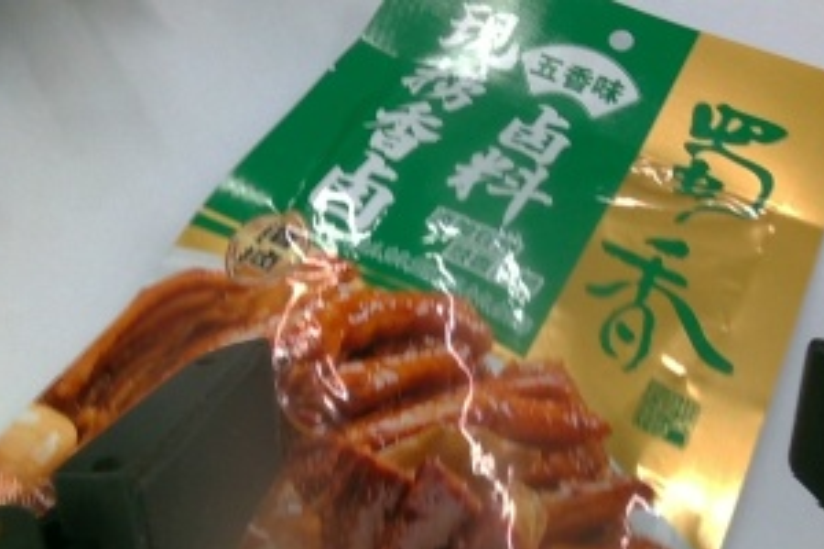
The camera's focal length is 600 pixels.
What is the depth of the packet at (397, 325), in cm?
15.7
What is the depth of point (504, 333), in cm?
15.1
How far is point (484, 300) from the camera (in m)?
0.154
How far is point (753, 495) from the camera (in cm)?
14.2
